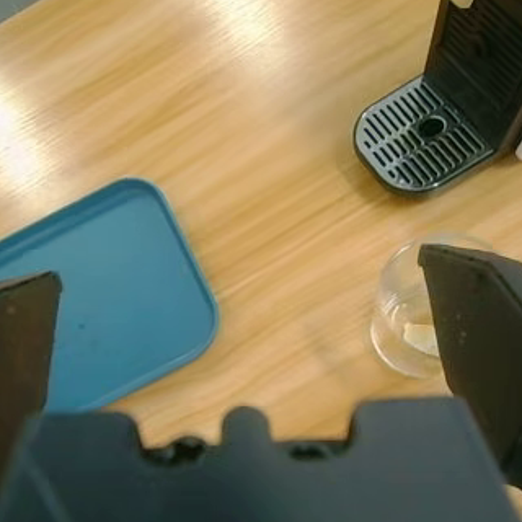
Input: Do you know how wide the grille @ x=415, y=137 is? In centimetres, please. Number only.
Output: 7.8
Input: what depth is the blue tray @ x=139, y=307 at
In centimetres, please. Number only.
Output: 37.9
Input: Estimate the true distance between the blue tray @ x=139, y=307 and the grille @ x=415, y=137. In centimetres, please. Number only.
Output: 24.4
